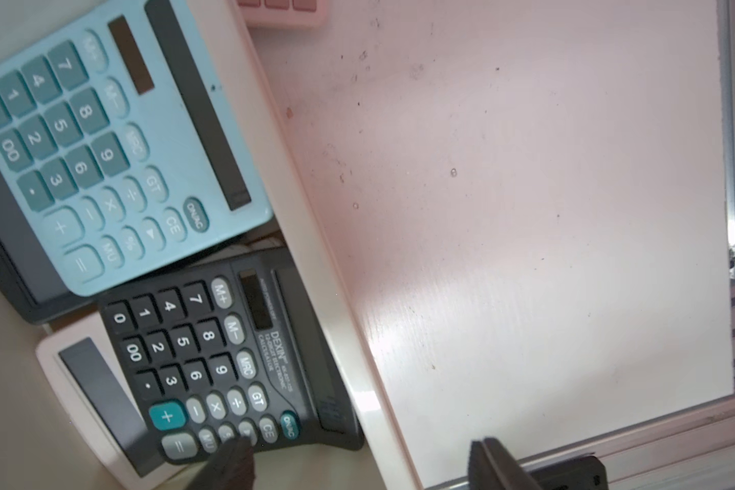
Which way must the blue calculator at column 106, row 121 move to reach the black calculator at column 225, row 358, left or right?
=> right
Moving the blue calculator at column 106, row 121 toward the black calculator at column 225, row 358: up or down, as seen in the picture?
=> down
